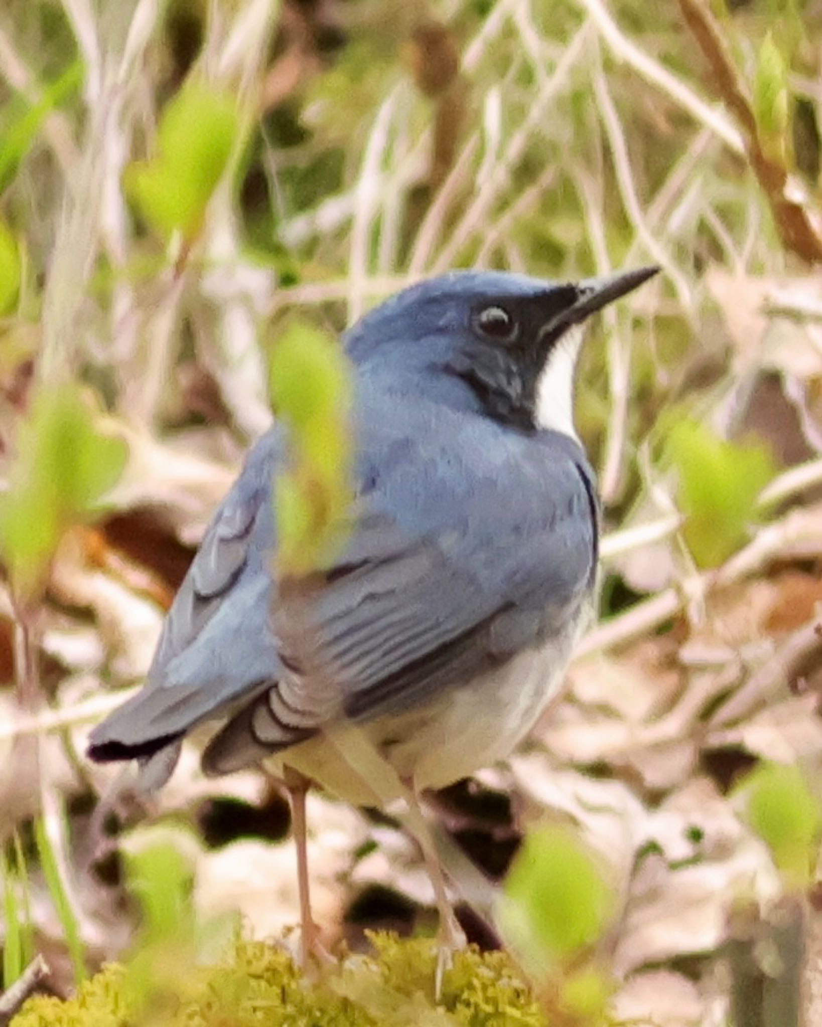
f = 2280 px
the blue bird at x=407, y=566 camera range	344 millimeters.
the blue bird at x=407, y=566 → the spot at x=640, y=832 length	85 millimeters.
lens-to-spot at x=424, y=330 distance	389 millimeters.
point-to-point distance the spot at x=333, y=386–the spot at x=392, y=450	145 millimeters.
farther one between the spot at x=640, y=832 and the spot at x=333, y=386	The spot at x=640, y=832.
sensor-to-spot at x=392, y=450 distance	361 millimeters.
